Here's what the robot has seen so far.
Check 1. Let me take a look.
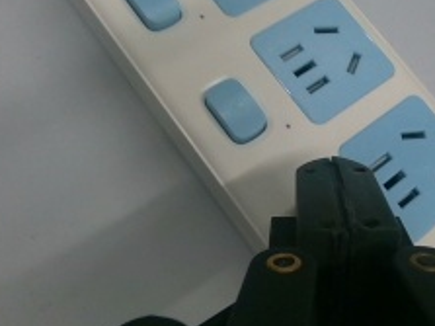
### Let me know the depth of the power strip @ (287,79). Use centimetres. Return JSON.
{"result_cm": 12}

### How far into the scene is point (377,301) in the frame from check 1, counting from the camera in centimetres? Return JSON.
{"result_cm": 7}

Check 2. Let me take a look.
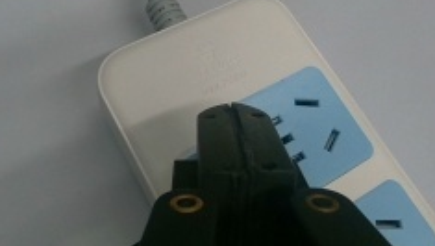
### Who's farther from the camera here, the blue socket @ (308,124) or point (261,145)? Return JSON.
{"result": "blue socket @ (308,124)"}

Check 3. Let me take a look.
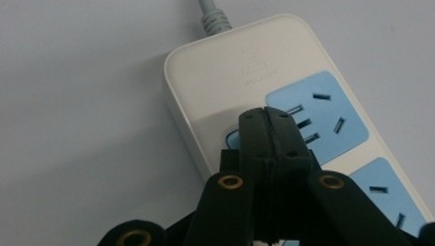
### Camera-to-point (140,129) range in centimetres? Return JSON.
{"result_cm": 14}

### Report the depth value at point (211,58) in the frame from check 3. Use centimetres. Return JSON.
{"result_cm": 12}

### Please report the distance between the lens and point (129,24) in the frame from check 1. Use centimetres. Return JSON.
{"result_cm": 13}

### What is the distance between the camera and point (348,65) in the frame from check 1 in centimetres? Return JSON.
{"result_cm": 12}

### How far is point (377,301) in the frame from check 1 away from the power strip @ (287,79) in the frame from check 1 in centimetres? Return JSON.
{"result_cm": 7}

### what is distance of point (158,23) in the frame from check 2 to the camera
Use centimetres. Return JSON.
{"result_cm": 14}

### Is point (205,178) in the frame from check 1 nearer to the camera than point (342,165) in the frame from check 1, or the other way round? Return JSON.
{"result": "point (342,165) in the frame from check 1"}

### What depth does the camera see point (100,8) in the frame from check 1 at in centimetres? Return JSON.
{"result_cm": 13}

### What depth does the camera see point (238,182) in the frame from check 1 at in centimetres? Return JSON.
{"result_cm": 11}

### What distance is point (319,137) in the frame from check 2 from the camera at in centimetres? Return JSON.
{"result_cm": 12}

